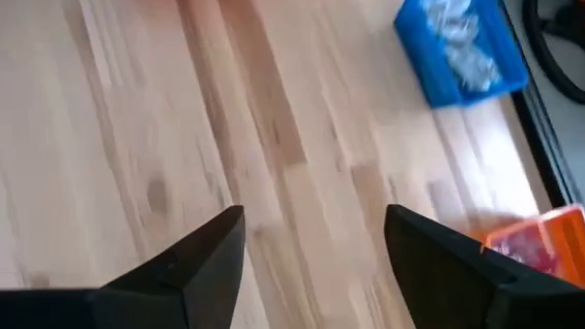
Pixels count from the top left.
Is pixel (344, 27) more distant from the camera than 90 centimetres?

No.

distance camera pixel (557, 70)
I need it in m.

1.756

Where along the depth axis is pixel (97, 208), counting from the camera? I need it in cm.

29.4

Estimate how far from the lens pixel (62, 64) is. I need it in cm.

30.5

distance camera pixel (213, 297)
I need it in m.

0.074

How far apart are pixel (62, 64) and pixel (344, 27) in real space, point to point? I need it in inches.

11.9

